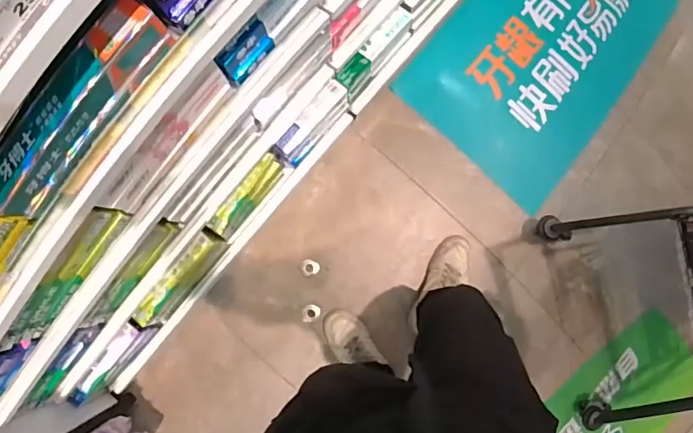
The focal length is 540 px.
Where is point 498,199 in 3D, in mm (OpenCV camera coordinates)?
(411, -59, 1411)

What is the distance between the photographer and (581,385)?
135.7 centimetres

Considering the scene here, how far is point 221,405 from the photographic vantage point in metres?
1.372

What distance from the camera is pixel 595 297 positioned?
1361 millimetres

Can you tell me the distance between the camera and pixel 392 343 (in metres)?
1.377

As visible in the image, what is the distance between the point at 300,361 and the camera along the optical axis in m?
1.371

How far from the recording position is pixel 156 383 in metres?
1.329

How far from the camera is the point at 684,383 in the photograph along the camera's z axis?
4.478 feet

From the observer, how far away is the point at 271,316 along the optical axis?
1.354m

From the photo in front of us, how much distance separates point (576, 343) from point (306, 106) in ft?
3.044

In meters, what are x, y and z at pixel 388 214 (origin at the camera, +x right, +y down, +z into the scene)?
(0.109, -0.007, 1.393)

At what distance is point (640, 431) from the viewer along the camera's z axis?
1.360 metres

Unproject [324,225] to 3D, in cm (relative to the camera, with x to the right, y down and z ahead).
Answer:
(-5.7, 2.3, 137.5)
